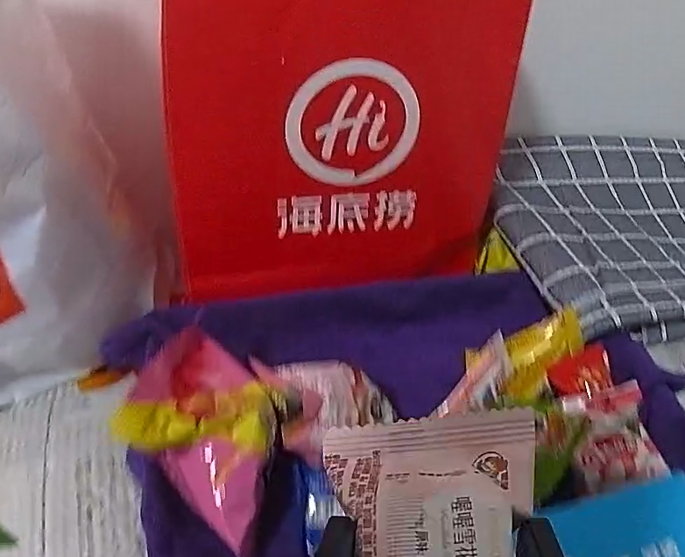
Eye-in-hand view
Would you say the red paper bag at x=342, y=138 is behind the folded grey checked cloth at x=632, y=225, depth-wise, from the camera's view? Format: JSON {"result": false}
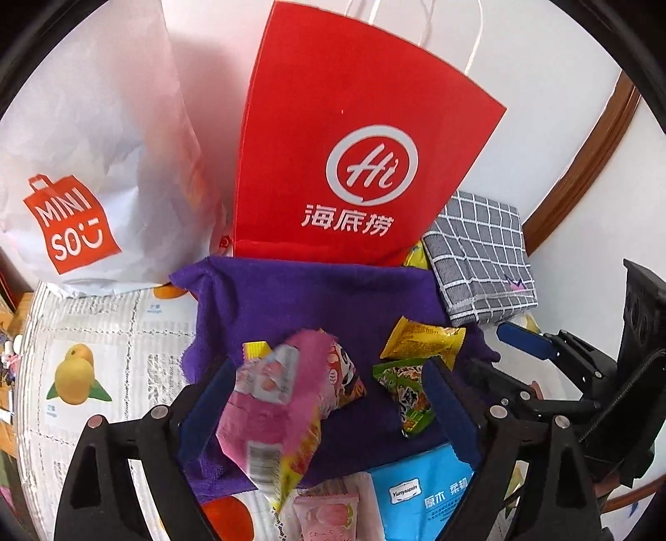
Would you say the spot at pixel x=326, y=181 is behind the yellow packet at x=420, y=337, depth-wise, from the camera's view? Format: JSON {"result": false}
